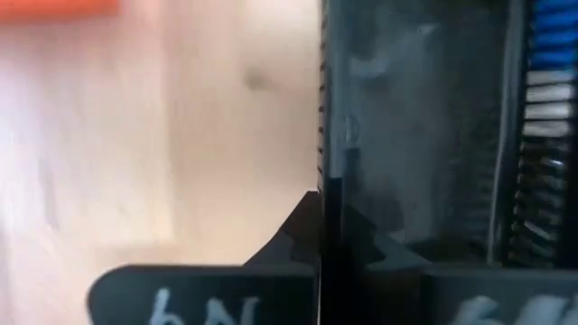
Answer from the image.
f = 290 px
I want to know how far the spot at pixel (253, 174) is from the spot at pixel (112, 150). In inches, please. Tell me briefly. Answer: Close to 3.3 in.
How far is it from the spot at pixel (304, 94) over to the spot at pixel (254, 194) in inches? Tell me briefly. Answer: About 2.9 in, straight-line.
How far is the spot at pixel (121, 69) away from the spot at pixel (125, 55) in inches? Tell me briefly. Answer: About 0.3 in apart.
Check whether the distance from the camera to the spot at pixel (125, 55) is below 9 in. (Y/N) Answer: Y
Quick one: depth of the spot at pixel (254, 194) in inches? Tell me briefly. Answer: Roughly 7.7 in from the viewpoint.
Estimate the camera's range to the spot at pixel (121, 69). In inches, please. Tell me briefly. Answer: Somewhere near 6.5 in.
